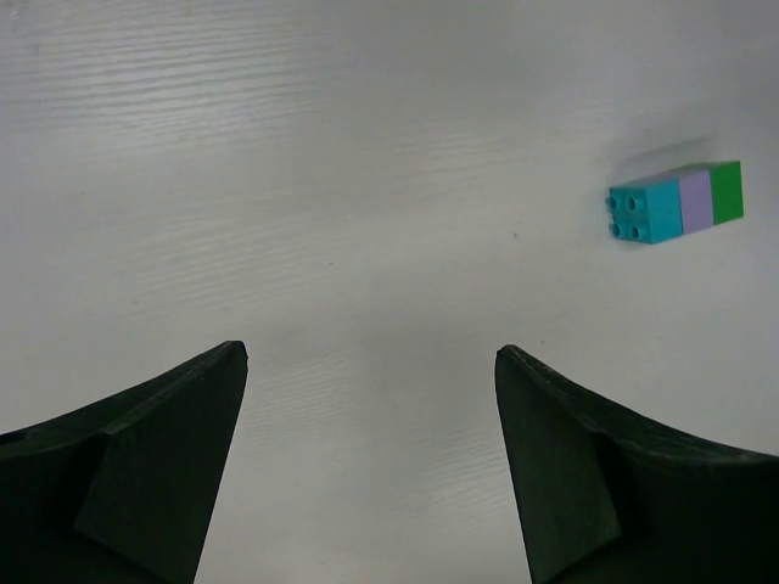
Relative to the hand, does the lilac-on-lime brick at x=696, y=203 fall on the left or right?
right

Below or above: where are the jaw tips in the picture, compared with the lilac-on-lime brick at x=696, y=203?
below

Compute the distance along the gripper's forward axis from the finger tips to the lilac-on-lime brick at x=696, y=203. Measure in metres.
0.121

